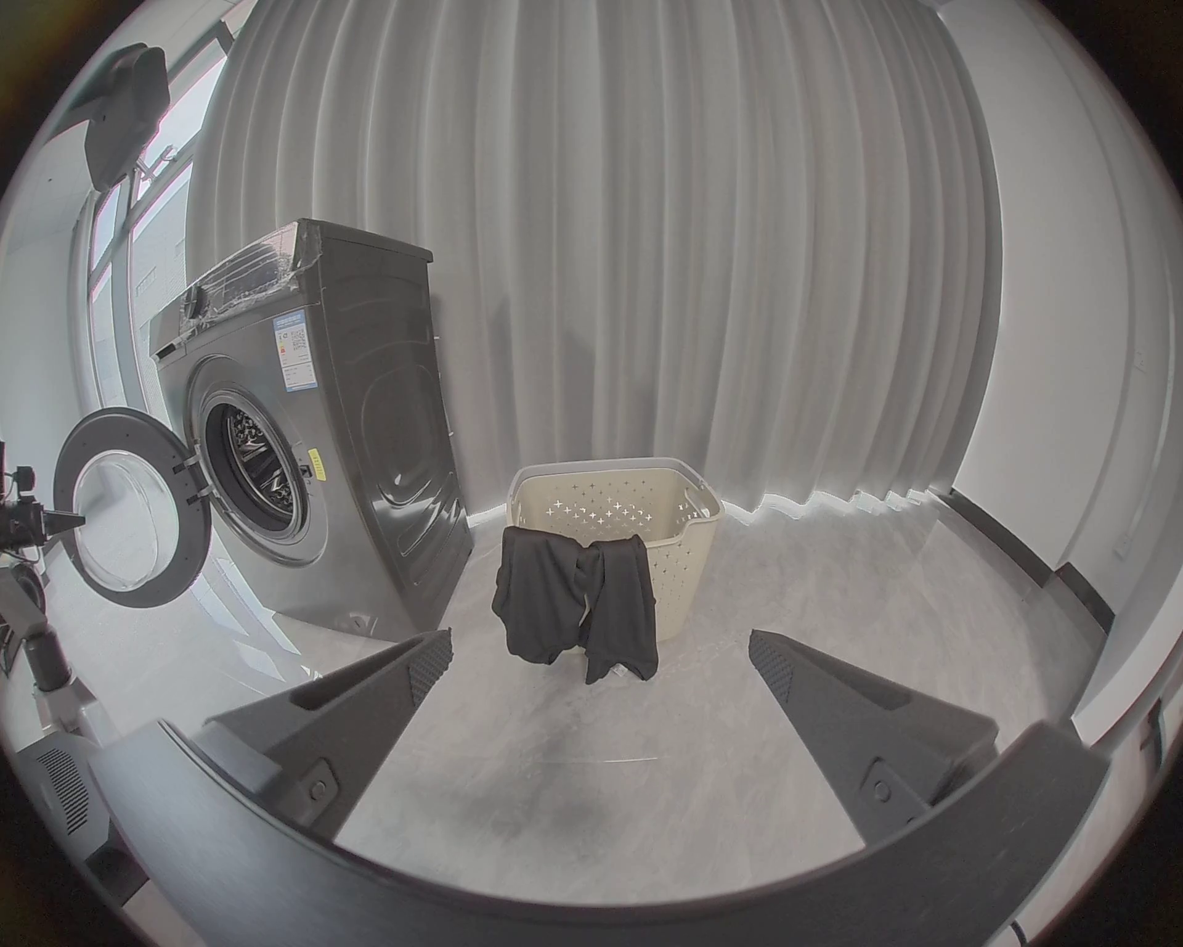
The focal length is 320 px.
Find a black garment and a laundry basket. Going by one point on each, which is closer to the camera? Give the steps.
Black garment: at (561, 597), depth ≈ 50.1 cm
Laundry basket: at (655, 498), depth ≈ 76.0 cm
Comparison: 50.1 < 76.0
Closer: black garment
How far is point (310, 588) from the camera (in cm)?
55.0
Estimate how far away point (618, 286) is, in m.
0.80
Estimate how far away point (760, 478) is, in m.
1.04
